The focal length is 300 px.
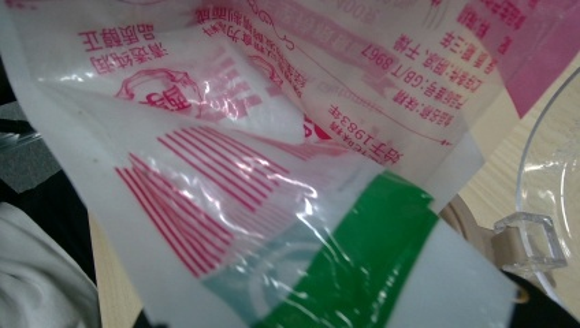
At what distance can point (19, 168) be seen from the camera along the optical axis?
3.738 ft

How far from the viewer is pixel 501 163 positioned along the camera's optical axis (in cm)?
22.3

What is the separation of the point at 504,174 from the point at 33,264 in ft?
1.361

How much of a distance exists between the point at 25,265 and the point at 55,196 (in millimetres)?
86

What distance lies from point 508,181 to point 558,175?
0.115 feet

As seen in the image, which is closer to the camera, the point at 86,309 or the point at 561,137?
the point at 561,137

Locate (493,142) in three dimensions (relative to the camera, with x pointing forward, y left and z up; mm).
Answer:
(234, -161, 17)

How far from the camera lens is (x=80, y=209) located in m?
0.328

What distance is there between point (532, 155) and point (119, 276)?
318 millimetres

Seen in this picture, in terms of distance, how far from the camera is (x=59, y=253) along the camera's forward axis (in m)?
0.296

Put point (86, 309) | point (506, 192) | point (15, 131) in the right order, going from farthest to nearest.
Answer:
point (15, 131), point (86, 309), point (506, 192)

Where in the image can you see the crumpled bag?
(274, 170)

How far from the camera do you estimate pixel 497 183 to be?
21.5cm

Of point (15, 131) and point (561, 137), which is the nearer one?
point (561, 137)

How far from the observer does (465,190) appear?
0.703 ft

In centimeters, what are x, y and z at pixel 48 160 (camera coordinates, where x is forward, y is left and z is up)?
(115.0, 93.9, 1.2)

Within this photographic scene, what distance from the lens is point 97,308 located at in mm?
282

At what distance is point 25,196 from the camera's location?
341 mm
